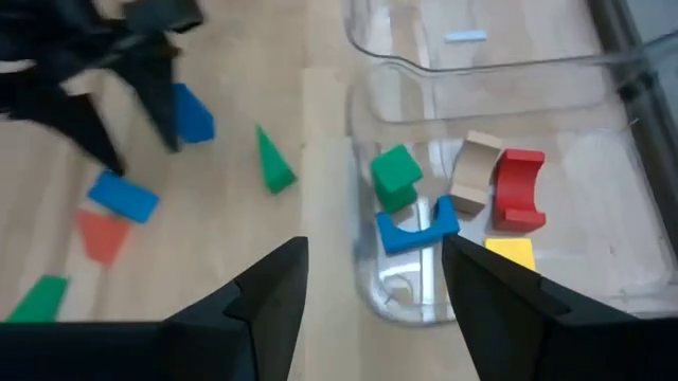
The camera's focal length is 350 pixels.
The photo shows the red block located at (519, 217), relative to the green block located at (36, 310), on the right.
Toward the red block located at (519, 217), the green block located at (36, 310) must move in the image in this vertical direction: up.
